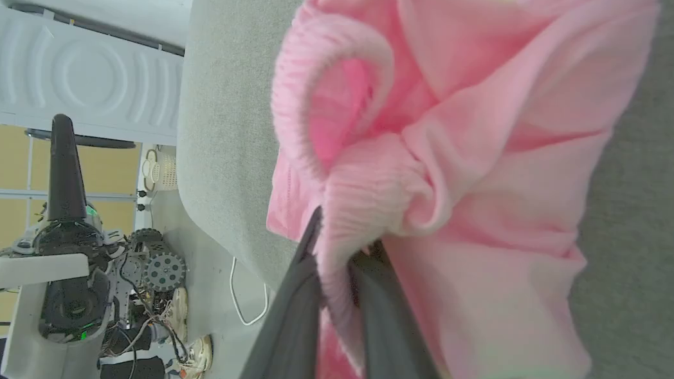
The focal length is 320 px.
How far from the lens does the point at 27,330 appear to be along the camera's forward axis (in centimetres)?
23.8

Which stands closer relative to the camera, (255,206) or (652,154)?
(652,154)

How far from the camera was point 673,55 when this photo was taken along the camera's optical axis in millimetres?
97

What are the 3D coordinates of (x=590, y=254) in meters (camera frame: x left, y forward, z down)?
(-0.097, 0.119, 0.025)

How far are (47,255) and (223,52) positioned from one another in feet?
0.922

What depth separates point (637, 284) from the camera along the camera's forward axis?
4.28 inches

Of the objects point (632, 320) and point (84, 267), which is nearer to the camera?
point (632, 320)

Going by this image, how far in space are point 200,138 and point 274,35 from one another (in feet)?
0.712

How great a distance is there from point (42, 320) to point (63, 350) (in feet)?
0.100

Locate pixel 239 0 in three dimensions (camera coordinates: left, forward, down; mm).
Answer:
(118, 368, -227)

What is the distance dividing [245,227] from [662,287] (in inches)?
12.44

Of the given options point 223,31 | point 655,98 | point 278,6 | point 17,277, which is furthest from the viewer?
point 223,31

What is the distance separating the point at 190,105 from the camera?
49.3 cm

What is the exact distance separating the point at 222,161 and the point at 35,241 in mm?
185

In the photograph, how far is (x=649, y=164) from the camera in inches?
4.09

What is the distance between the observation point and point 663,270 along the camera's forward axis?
0.103 meters

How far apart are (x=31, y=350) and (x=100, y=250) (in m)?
0.086

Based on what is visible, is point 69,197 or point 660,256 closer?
point 660,256

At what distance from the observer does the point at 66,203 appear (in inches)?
9.88

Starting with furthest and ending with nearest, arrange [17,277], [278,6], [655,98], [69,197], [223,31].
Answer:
[223,31], [278,6], [69,197], [17,277], [655,98]

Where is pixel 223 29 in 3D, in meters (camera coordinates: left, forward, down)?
(0.148, 0.400, -0.207)

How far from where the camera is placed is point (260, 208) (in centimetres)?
31.2

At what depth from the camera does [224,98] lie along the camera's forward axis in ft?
1.237
